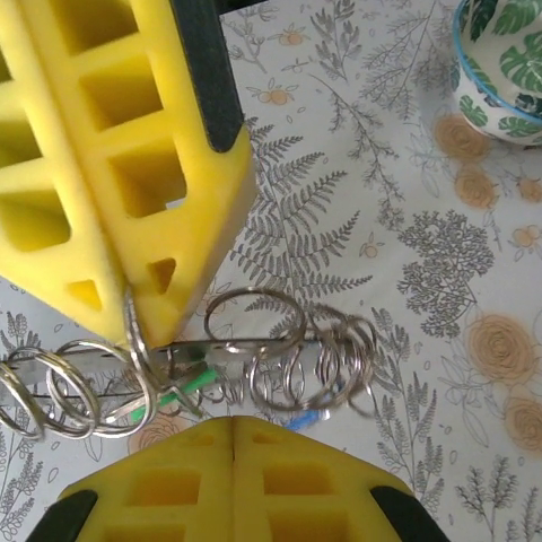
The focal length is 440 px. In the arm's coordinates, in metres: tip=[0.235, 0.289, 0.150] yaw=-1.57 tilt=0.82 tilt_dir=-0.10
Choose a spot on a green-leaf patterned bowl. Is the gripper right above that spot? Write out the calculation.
Green-leaf patterned bowl: pixel (518, 76)
Where the gripper would land: (202, 443)
Offset right in the image ≈ 0.225 m
Offset up in the image ≈ 0.240 m
Image right, in the arm's axes = (cos(yaw), sin(yaw)) = (cos(-1.57), sin(-1.57)) = (0.001, -1.000)
Image up, in the arm's axes = (-sin(yaw), cos(yaw)) = (1.000, 0.001)
Move = offset right · image right + offset up · image up = 0.225 · (0.001, -1.000) + 0.240 · (1.000, 0.001) = (0.240, -0.225) m
Goal = tip + move = (0.235, 0.289) + (0.240, -0.225) = (0.475, 0.064) m
Distance to move = √(0.240² + (-0.225)²) = 0.329 m
Lined up (within 0.02 m)? 0.329 ≥ 0.02, so no
